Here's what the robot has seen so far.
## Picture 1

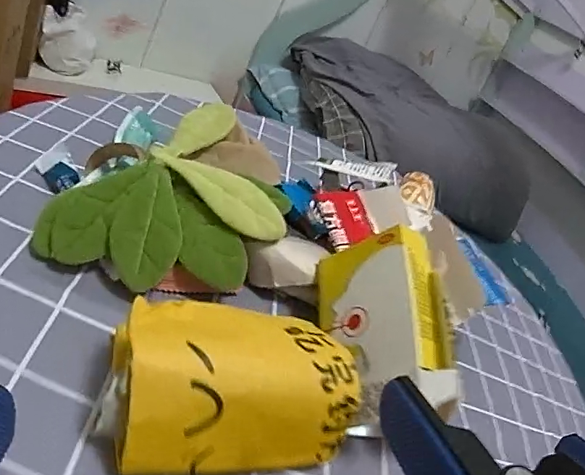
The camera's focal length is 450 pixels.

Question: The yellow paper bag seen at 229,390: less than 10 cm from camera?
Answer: no

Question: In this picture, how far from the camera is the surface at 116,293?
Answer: 19.7 cm

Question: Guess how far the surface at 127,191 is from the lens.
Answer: 20.8 cm

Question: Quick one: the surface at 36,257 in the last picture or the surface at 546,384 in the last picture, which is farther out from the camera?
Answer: the surface at 546,384 in the last picture

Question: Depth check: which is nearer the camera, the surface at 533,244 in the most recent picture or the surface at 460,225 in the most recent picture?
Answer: the surface at 460,225 in the most recent picture

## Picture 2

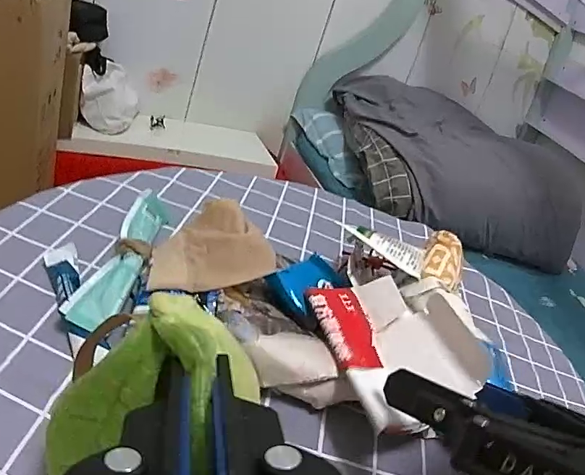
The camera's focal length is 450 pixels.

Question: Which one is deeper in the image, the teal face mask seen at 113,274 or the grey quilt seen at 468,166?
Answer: the grey quilt

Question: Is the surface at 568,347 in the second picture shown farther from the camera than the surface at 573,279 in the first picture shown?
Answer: no

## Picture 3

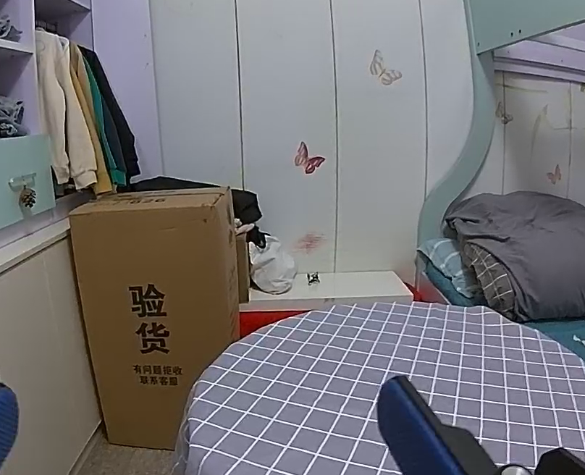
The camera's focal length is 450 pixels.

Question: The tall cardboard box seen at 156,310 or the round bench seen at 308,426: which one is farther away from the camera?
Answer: the tall cardboard box

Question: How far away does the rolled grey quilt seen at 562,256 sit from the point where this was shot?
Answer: 129.1 cm

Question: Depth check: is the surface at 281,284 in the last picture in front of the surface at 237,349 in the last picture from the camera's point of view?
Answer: no

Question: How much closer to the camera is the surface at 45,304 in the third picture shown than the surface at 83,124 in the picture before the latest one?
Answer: 18.1 cm

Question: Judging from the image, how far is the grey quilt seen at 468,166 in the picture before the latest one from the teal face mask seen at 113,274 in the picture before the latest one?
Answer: 113.4 cm

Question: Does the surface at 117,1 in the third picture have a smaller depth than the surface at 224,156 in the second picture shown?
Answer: no

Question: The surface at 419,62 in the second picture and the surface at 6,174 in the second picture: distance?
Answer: 151.8 cm

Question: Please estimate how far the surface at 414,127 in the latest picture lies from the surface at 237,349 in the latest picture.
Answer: 150.3 cm

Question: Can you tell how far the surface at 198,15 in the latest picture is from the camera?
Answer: 170.2 cm

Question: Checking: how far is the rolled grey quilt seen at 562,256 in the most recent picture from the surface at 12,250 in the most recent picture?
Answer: 164.5 cm

